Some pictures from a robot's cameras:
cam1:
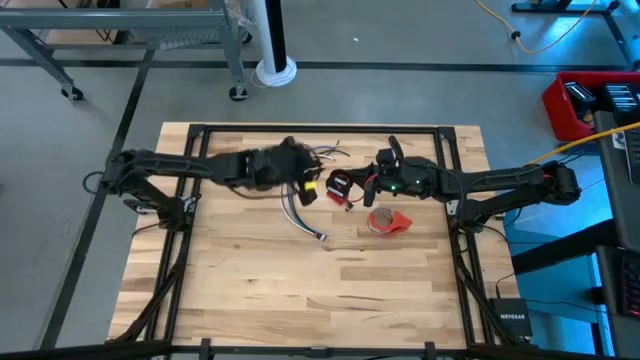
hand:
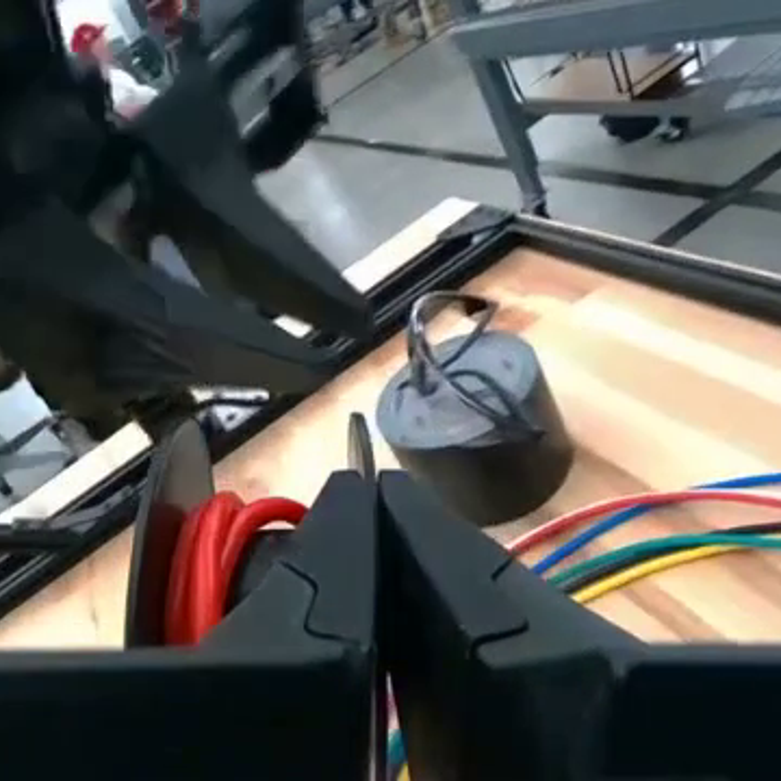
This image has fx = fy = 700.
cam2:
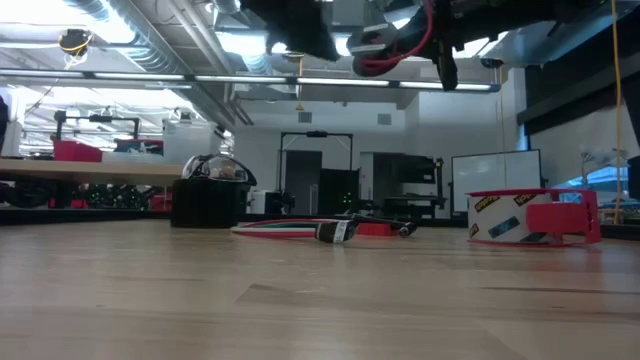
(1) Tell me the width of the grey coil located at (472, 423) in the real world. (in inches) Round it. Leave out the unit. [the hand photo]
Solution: 4
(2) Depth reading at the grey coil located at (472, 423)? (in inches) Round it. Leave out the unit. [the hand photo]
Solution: 16
